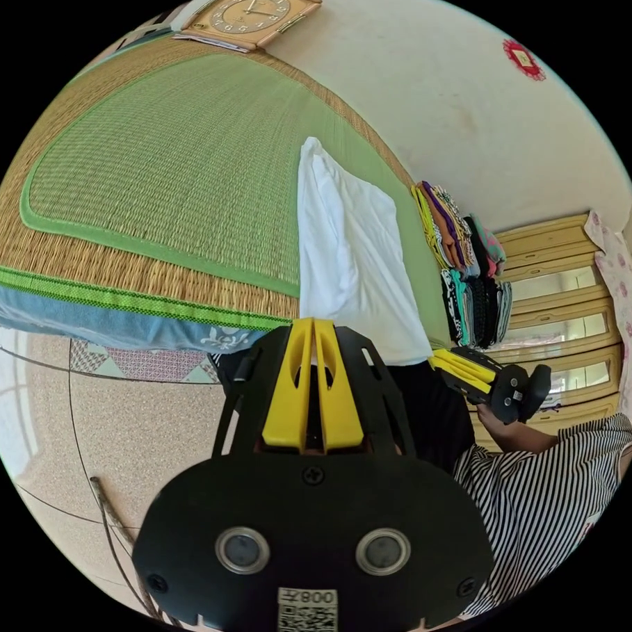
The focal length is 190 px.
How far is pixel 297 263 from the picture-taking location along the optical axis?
10.89 inches

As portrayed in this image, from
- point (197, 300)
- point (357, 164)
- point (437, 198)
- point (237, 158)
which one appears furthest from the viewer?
point (437, 198)

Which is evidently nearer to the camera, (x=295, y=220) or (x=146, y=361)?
(x=295, y=220)

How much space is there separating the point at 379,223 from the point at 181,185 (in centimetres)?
46.0

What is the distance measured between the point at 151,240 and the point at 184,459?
893mm

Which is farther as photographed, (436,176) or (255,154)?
(436,176)

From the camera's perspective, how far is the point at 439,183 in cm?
109.7

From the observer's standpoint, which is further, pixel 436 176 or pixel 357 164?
pixel 436 176

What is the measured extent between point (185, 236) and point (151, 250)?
42mm

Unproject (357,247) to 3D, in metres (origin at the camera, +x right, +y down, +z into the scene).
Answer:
(0.083, -0.136, 0.374)

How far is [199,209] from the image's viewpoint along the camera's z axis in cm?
19.8

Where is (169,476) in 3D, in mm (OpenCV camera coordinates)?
(-624, 670, 503)

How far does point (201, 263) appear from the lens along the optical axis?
0.634 ft

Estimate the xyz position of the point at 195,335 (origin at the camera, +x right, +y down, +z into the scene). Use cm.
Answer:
(-14.8, 2.2, 21.2)

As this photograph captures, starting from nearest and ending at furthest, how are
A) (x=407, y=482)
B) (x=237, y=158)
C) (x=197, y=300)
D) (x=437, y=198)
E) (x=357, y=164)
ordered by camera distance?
(x=407, y=482) → (x=197, y=300) → (x=237, y=158) → (x=357, y=164) → (x=437, y=198)

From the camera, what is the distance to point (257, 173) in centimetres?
26.7

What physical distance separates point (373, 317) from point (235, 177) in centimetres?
33.1

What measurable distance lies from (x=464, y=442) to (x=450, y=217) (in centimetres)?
105.6

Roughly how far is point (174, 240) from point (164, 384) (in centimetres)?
73.0

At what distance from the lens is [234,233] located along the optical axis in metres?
0.23

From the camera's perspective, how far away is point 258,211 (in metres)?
0.26

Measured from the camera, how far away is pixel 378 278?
0.40m

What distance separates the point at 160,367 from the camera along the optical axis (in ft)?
2.04
